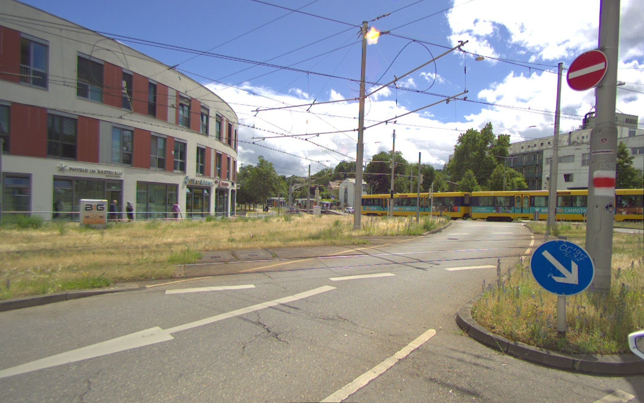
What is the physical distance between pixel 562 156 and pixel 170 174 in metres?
72.9

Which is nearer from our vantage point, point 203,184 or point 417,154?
point 417,154

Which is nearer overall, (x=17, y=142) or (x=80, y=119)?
(x=17, y=142)

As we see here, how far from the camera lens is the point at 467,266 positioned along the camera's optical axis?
7.74 metres

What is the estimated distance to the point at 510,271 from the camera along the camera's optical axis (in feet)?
21.1

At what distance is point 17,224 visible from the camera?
15.0 m

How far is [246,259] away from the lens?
849cm

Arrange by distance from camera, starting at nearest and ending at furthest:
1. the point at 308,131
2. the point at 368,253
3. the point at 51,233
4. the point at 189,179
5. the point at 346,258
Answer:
the point at 346,258
the point at 368,253
the point at 51,233
the point at 308,131
the point at 189,179

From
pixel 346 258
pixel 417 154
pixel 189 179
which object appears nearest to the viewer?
pixel 346 258

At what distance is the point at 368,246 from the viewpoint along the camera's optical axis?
36.6ft

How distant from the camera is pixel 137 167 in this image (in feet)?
84.1

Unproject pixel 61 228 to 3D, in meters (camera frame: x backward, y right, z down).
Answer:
(-13.64, -10.86, 0.96)

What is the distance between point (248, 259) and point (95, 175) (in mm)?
20312

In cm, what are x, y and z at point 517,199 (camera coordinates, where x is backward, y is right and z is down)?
(-3739, 2181, -51)

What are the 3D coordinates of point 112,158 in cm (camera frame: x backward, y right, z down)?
(-2395, -1537, -319)

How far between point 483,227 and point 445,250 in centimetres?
1100

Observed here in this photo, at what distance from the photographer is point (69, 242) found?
11.0m

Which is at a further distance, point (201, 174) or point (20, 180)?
point (201, 174)

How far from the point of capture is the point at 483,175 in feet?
240

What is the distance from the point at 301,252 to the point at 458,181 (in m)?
63.7

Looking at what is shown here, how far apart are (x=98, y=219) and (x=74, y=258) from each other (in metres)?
10.5

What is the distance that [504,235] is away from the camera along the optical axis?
50.9ft

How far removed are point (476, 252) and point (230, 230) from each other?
1073cm
